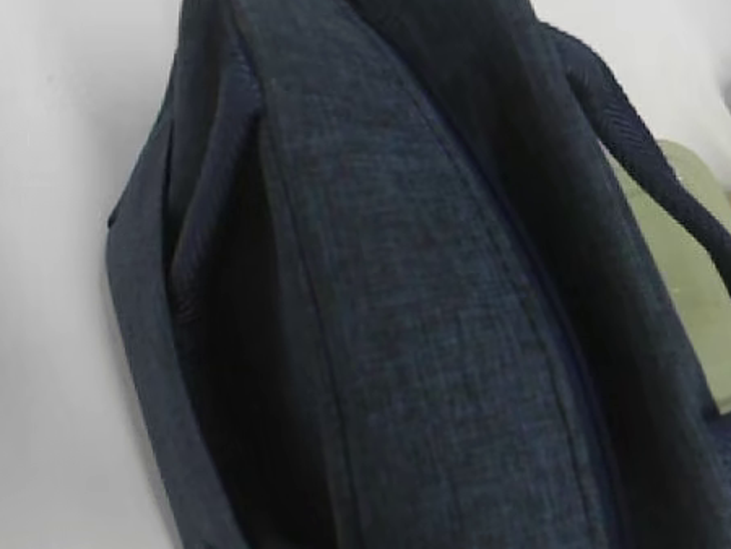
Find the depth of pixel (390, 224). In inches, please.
6.7 in.

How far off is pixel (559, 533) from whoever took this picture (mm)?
154 mm.

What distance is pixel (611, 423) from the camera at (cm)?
18.0 cm.

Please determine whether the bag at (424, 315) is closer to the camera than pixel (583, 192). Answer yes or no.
Yes.

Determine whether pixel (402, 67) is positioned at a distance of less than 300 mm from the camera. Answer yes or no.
Yes.

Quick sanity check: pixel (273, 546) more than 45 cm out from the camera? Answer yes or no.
No.

